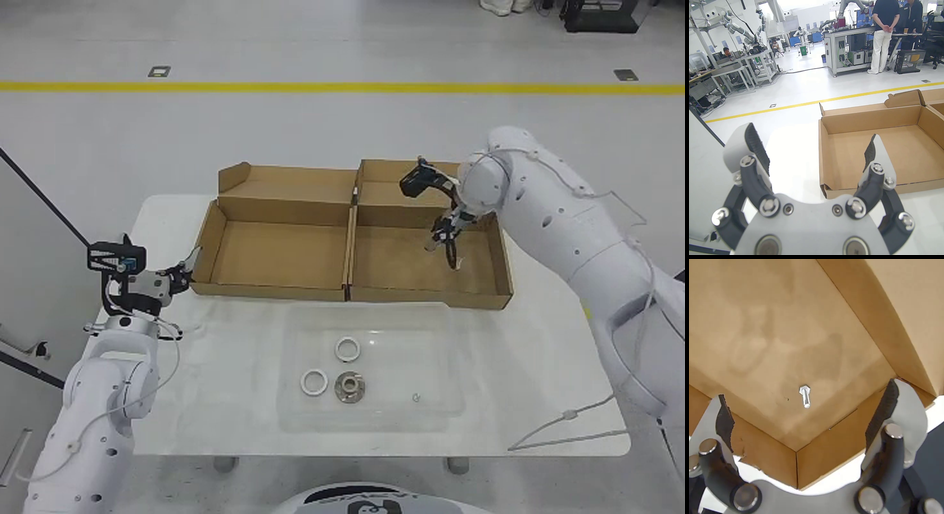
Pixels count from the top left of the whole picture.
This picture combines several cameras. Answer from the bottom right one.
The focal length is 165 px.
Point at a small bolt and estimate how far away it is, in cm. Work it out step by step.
Position in the image: (804, 395)
Endpoints: (804, 384), (804, 408)
Apparent size = 408 − 384 = 24 px
Physical size ≈ 3.1 cm
Distance from the camera = focal length × physical size / apparent size = 165 × 3.1 / 24 = 21.3 cm
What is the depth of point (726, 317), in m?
0.172
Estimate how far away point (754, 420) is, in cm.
23.9
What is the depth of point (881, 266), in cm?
10.9
